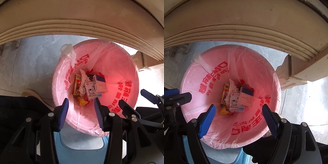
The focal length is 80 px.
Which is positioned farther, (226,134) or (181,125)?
(226,134)

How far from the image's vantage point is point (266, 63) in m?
0.169

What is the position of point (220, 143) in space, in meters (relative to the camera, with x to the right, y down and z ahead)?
(-0.055, 0.142, 0.130)

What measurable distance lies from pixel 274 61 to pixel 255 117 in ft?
1.257

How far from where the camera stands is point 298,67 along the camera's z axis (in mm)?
121

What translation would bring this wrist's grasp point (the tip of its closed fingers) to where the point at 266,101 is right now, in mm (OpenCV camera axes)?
(69, 12, 76)

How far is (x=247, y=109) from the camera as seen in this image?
0.317 metres

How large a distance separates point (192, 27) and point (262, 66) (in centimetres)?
16.2

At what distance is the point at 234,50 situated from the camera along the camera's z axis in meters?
0.186

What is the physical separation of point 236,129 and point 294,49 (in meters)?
0.235

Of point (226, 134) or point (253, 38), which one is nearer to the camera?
point (253, 38)

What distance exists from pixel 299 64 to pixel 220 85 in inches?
12.33

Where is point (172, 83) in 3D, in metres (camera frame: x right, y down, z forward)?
(-0.624, 0.003, 0.436)

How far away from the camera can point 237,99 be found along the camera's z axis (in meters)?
0.328

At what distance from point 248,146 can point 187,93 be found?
0.297 meters

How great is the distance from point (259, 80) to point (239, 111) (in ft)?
0.559

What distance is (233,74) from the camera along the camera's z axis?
309 mm

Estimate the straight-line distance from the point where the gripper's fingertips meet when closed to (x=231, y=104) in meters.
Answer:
0.211

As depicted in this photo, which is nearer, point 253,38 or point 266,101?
point 253,38

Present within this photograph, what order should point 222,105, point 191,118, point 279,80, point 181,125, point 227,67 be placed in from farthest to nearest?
point 222,105 → point 227,67 → point 279,80 → point 191,118 → point 181,125

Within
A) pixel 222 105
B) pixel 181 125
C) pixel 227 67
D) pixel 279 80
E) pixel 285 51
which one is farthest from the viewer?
pixel 222 105

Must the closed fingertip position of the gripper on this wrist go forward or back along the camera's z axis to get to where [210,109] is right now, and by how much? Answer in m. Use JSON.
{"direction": "back", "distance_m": 0.036}

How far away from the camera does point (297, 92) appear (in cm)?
43.1

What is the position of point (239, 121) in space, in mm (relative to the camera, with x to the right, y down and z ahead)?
(-21, 142, 252)

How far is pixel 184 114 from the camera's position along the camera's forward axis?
13.9 cm

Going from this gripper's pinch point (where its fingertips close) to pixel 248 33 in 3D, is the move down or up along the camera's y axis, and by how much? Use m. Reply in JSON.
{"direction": "up", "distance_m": 0.097}

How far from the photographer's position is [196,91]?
21.2cm
